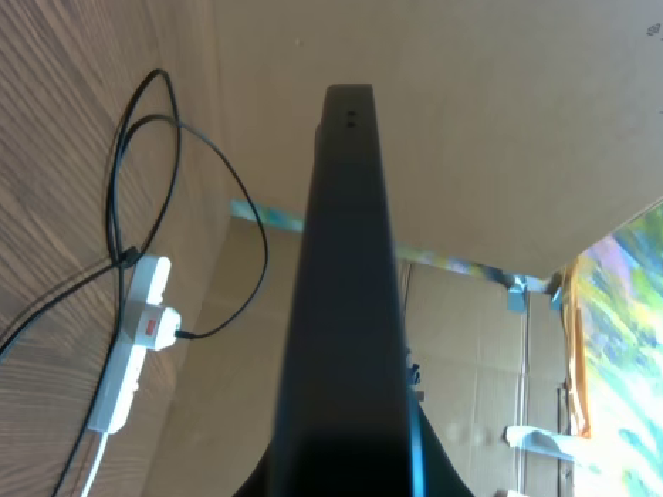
Query: I need to know which of the spot at pixel (420,358) and the spot at pixel (405,19) is farther from the camera.
Result: spot at pixel (420,358)
Query: How far away from the viewer does the spot at pixel (594,396) sit (inches)?
Result: 42.1
Query: Estimate how far from the lens the spot at pixel (137,365) is. Use inches.
Result: 21.3
Query: Which of these is closer to the viewer: the spot at pixel (253,230) or the spot at pixel (112,230)?
Result: spot at pixel (112,230)
Query: camera to the spot at pixel (499,337) distance pls
Use inches.
Result: 42.8
Query: Tell me the distance between the spot at pixel (112,230) and the spot at pixel (405,19). Use inches.
Result: 16.4
Query: Let me check the distance from the spot at pixel (594,396) to the spot at pixel (137,365). Use inches.
Result: 40.2
